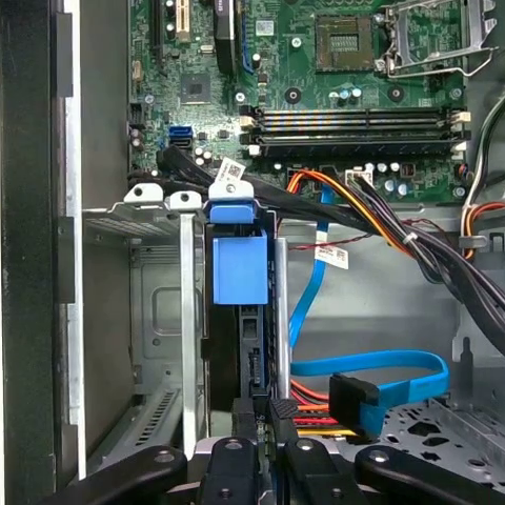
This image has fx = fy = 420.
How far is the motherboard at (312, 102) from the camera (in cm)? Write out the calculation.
True span ≈ 24.5 cm
Endpoints: (130, 102), (464, 102)
Apparent span = 464 - 130 = 334 px
Depth = focal length · true span / apparent span = 420 · 24.5 / 334 = 30.8 cm
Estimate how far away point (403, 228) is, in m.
0.245
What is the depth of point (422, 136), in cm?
29.3
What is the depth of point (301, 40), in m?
0.305
